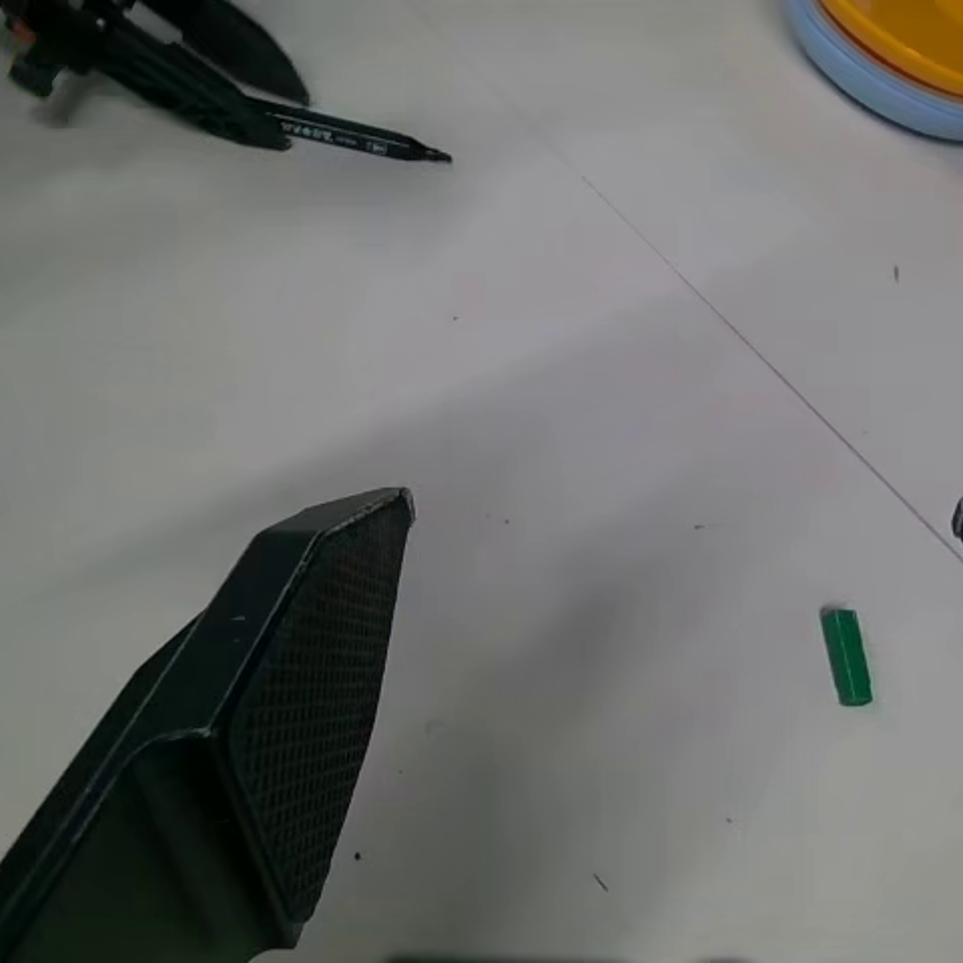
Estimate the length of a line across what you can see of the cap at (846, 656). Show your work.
Real span ≈ 3.7 cm
Edge pixels: (836, 606), (858, 707)
Span in pixels = √((858 - 836)² + (707 - 606)²) = 103 px
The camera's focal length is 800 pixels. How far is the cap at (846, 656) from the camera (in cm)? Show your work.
Distance from the camera = focal length · real span / span in pixels = 800 · 3.7 / 103 = 28.7 cm
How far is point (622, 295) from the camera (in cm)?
36.7
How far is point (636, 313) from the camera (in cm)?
36.3
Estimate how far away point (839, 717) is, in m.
0.269
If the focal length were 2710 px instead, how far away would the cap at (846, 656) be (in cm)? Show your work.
Distance from the camera = focal length · real span / span in pixels = 2710 · 3.7 / 103 = 97.3 cm
